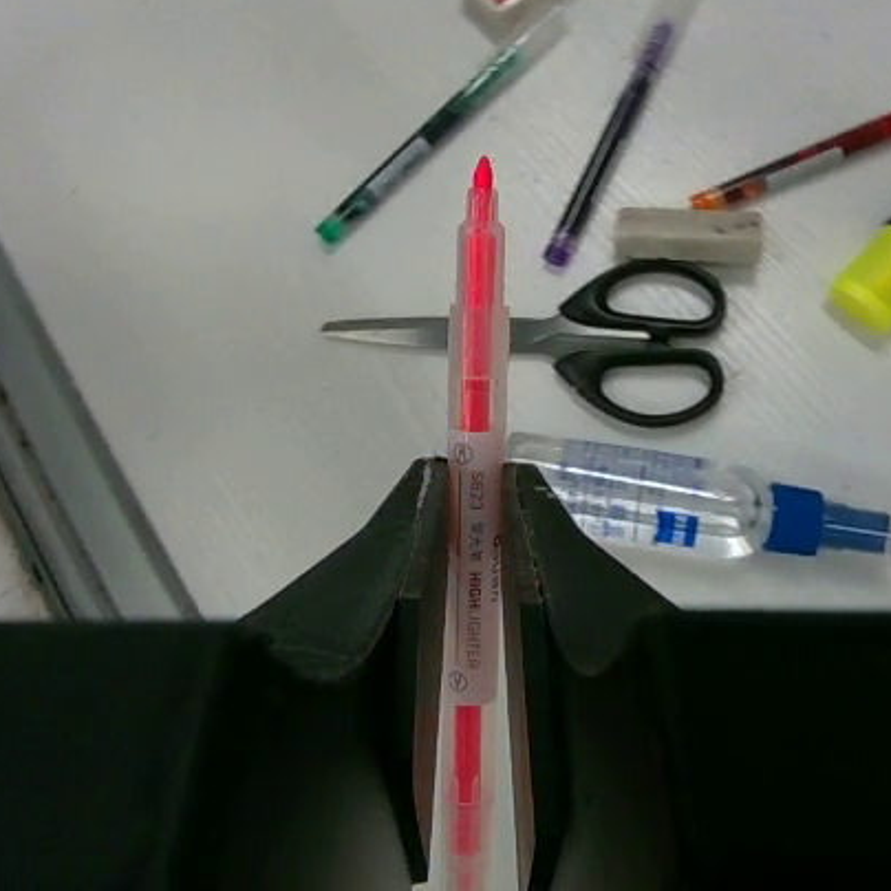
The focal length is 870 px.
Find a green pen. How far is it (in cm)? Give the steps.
Position in the image: (512, 58)
Edge pixels: (321, 236), (561, 15)
Size in the image = √((561 − 321)² + (236 − 15)²) = 326 px
Physical size ≈ 14.0 cm
Distance = focal length × physical size / size in the image = 870 × 14.0 / 326 = 37.4 cm
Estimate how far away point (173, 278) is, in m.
0.37
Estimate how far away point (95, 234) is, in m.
0.39
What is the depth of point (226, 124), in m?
0.39
